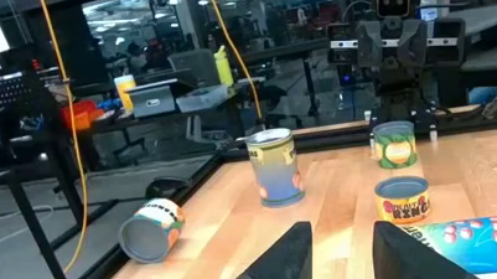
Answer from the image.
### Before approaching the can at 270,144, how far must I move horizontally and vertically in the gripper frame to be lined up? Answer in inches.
2.2 inches to the left, then 4.0 inches down

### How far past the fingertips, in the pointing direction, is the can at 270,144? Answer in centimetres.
42.7 centimetres

